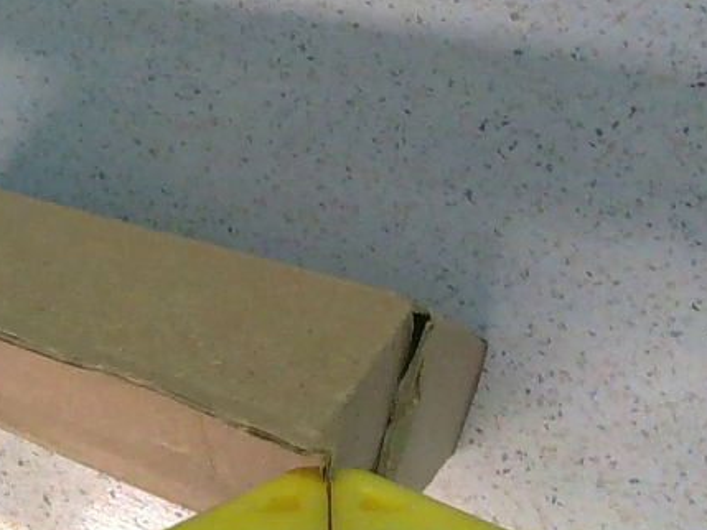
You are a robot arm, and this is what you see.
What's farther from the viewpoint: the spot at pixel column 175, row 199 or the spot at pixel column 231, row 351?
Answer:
the spot at pixel column 175, row 199
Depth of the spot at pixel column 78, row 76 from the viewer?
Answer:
34.8 cm
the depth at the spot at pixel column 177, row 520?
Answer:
29.4 cm
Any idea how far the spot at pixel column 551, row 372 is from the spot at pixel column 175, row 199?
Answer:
19.4 cm
